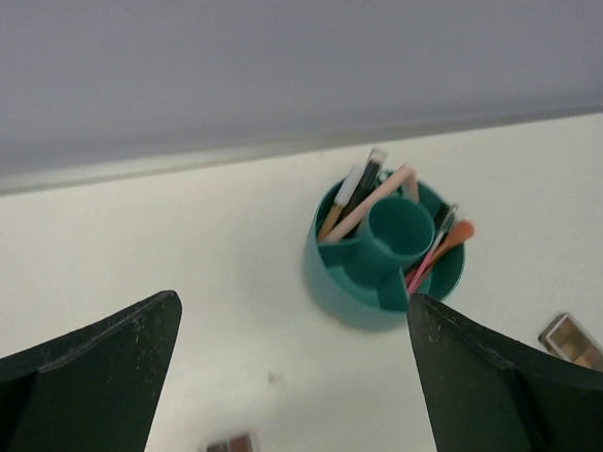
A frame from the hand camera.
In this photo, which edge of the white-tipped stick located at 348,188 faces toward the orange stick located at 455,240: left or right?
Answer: right
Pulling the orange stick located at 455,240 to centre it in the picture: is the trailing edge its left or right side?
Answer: right
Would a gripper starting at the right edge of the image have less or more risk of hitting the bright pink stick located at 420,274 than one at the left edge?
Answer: more
